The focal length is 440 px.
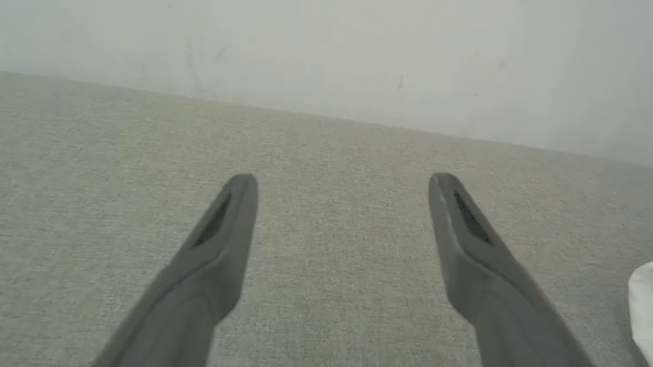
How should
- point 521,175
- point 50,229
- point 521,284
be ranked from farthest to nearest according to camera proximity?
point 521,175 → point 50,229 → point 521,284

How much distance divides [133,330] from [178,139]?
0.963 feet

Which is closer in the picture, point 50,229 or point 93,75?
point 50,229

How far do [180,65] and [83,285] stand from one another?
381 millimetres

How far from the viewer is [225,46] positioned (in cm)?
52.7

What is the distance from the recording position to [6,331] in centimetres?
19.8

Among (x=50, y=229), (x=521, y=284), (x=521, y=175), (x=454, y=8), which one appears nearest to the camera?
(x=521, y=284)

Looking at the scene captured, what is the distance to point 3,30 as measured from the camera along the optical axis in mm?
513

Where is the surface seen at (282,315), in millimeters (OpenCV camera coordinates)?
(-21, 62, 221)

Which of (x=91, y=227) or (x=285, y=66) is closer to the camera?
(x=91, y=227)

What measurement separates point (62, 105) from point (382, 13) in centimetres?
34.2

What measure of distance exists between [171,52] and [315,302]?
416 millimetres

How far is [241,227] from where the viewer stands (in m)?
0.089

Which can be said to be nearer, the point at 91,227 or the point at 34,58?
the point at 91,227

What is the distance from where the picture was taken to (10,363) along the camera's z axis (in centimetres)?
18.9

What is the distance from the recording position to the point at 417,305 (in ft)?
0.780

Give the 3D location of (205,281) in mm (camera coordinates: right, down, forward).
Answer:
(-20, 16, 77)

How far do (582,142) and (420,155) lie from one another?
0.390 metres

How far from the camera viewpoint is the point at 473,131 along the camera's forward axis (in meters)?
0.608

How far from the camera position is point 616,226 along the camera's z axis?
1.080 feet

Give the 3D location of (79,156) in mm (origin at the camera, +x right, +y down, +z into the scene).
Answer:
(-165, -18, 302)

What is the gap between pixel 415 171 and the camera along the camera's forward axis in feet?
1.148

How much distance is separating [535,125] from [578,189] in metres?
0.266
